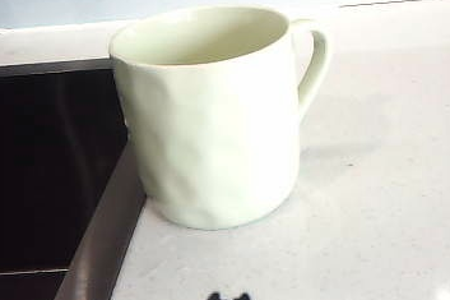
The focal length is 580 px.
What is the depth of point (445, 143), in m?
0.35
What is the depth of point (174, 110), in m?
0.25
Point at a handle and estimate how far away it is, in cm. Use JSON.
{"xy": [314, 74], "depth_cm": 33.9}
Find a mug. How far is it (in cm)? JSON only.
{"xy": [216, 104], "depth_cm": 25.4}
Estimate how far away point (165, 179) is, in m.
0.28
